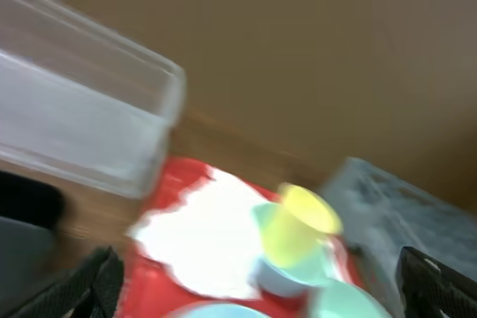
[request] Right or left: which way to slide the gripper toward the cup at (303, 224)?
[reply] Right
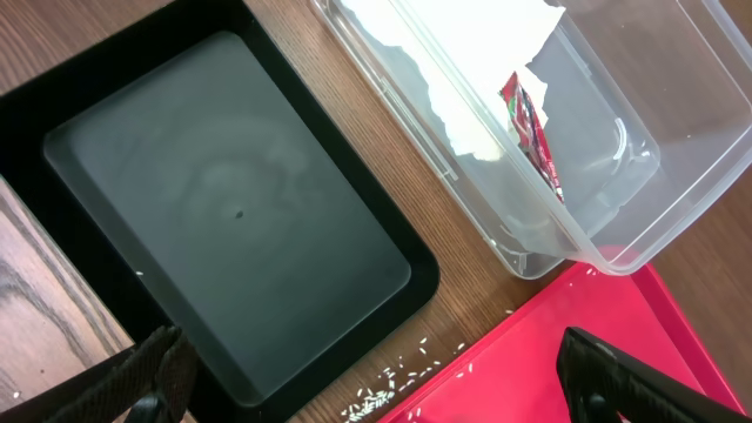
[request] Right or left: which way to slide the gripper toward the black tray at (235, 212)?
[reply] Left
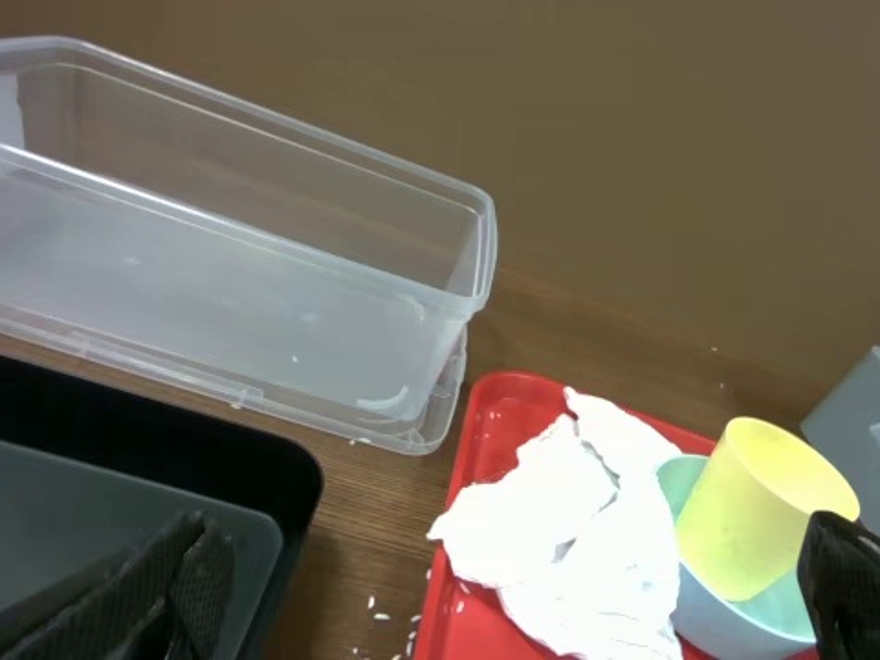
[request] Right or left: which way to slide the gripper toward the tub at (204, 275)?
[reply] Left
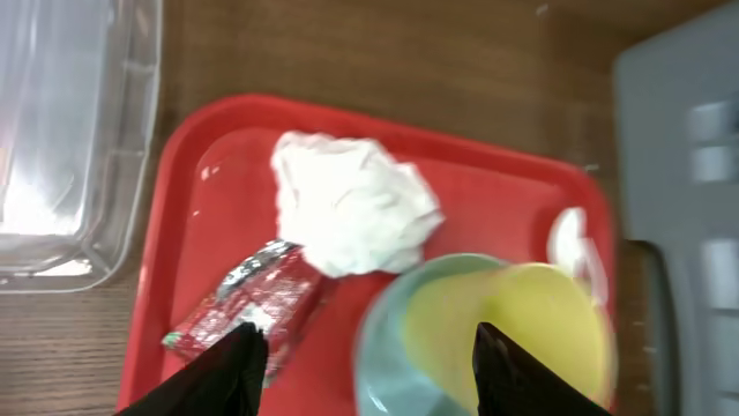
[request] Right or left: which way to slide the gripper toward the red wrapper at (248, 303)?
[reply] Left
